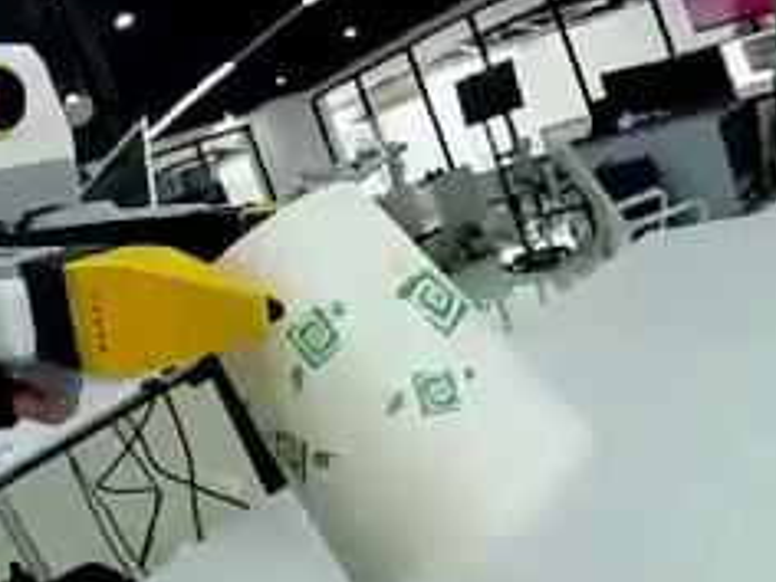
Question: The paper cup near (415,429) width?
Answer: 54 mm, roughly.

Question: Along its longest axis, how long is the paper cup near (415,429)?
Answer: Around 82 mm, longest side.

